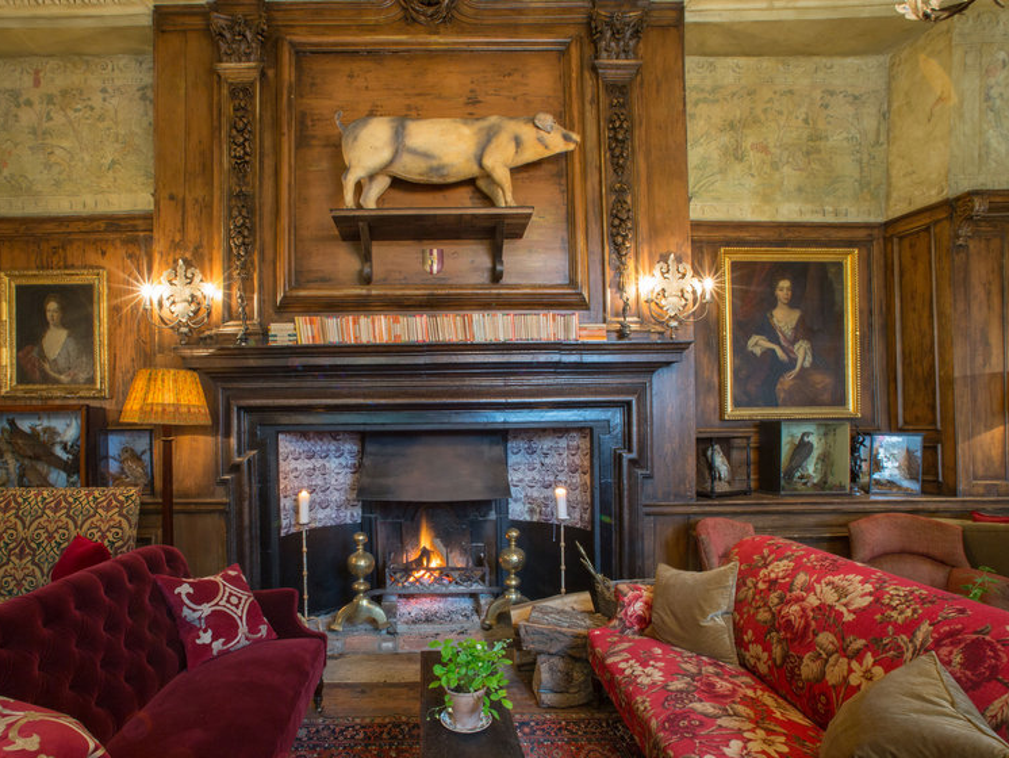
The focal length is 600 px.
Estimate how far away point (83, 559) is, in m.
2.865
